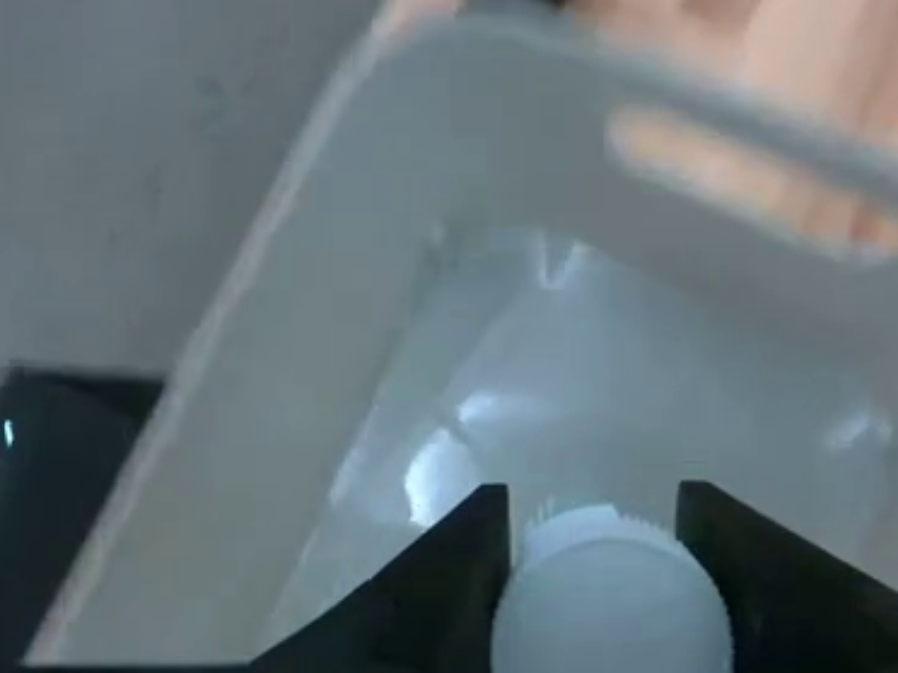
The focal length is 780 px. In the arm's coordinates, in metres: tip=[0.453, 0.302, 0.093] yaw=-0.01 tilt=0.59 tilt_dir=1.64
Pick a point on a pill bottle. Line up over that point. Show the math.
Pill bottle: at (604, 642)
Where the gripper would land: (604, 520)
Gap right in the image ≈ -0.001 m
Gap up in the image ≈ -0.014 m
Image right, in the arm's axes = (cos(yaw), sin(yaw)) = (cos(-0.01), sin(-0.01)) = (1.000, -0.010)
Image up, in the arm's axes = (-sin(yaw), cos(yaw)) = (0.010, 1.000)
Move = gap right · image right + gap up · image up = -0.001 · (1.000, -0.010) + (-0.014) · (0.010, 1.000) = (-0.001, -0.014) m
Target = tip + move = (0.453, 0.302) + (-0.001, -0.014) = (0.452, 0.288) m
Distance to move = √((-0.001)² + (-0.014)²) = 0.014 m
Lined up before the move (within 0.02 m)? 0.014 < 0.02, so yes
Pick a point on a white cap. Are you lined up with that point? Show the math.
White cap: at (604, 594)
Where the gripper would land: (604, 520)
Gap right in the image ≈ -0.001 m
Gap up in the image ≈ -0.009 m
Image right, in the arm's axes = (cos(yaw), sin(yaw)) = (cos(-0.01), sin(-0.01)) = (1.000, -0.010)
Image up, in the arm's axes = (-sin(yaw), cos(yaw)) = (0.010, 1.000)
Move = gap right · image right + gap up · image up = -0.001 · (1.000, -0.010) + (-0.009) · (0.010, 1.000) = (-0.001, -0.009) m
Target = tip + move = (0.453, 0.302) + (-0.001, -0.009) = (0.452, 0.293) m
Distance to move = √((-0.001)² + (-0.009)²) = 0.009 m
Lined up (within 0.02 m)? 0.009 < 0.02, so yes
